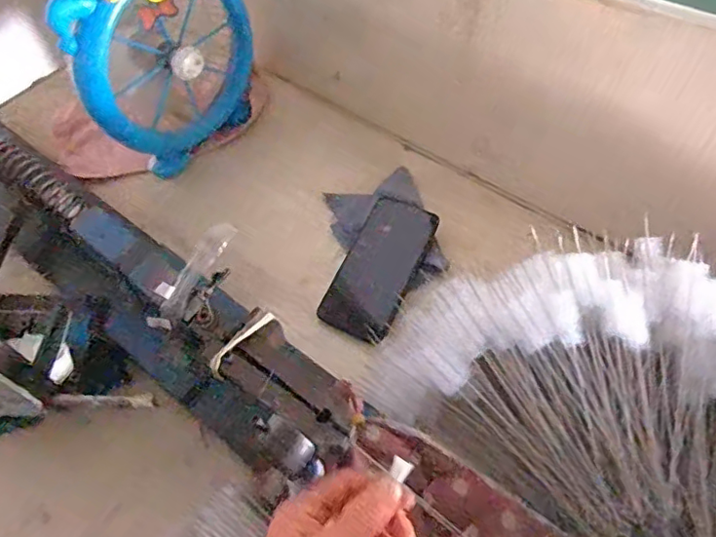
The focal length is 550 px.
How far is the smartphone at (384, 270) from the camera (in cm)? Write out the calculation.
Edge pixels: (414, 204), (345, 334)
True size across the line of sight ≈ 16.1 cm
Apparent size = √((414 - 345)² + (334 - 204)²) = 147 px
Depth = focal length × true size / apparent size = 550 × 16.1 / 147 = 60.2 cm
